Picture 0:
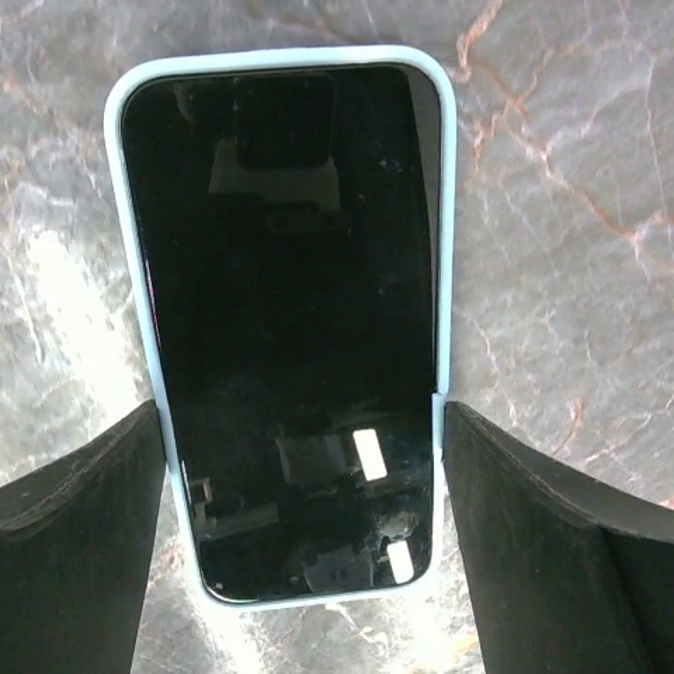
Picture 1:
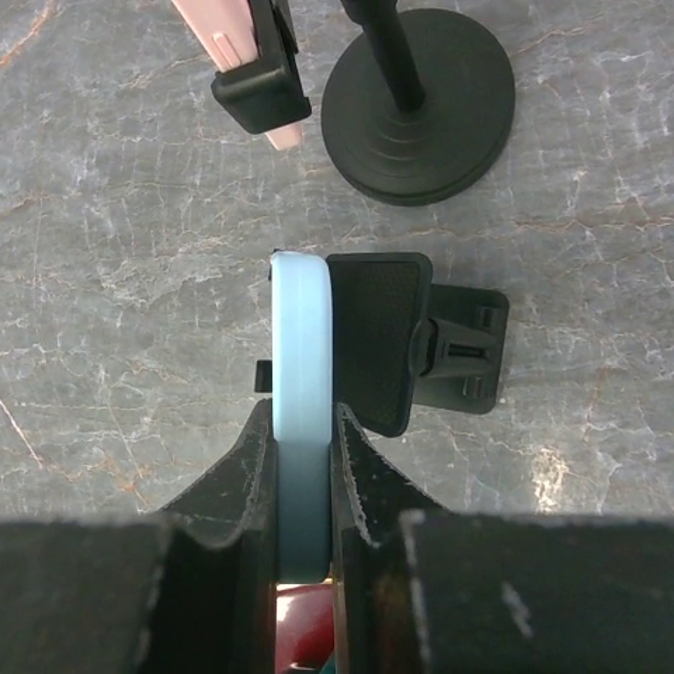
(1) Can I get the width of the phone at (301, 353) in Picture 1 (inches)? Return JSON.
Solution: {"estimate_in": 0.5}
